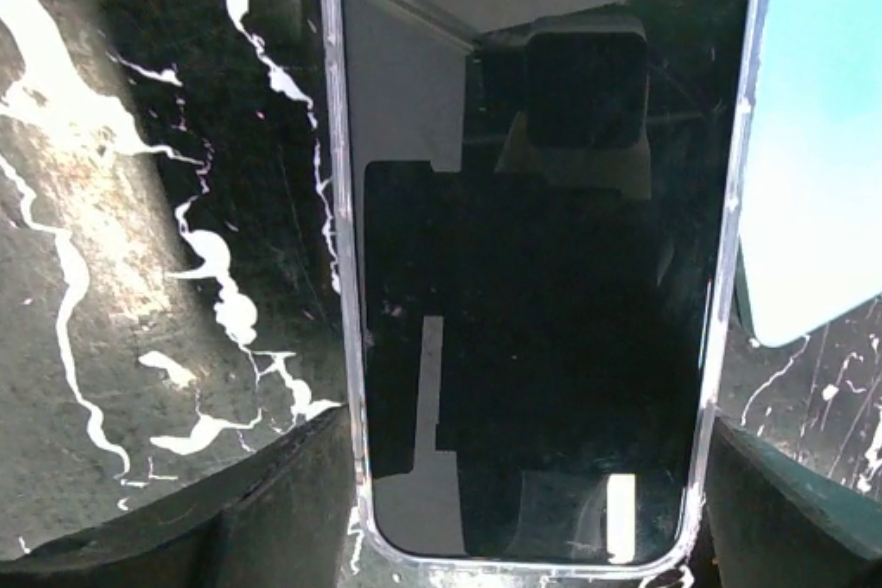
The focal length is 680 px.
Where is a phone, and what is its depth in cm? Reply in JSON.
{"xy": [538, 82], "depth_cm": 11.5}
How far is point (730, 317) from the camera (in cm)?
20.6
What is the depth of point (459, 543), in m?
0.15
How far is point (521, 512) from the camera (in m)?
0.15
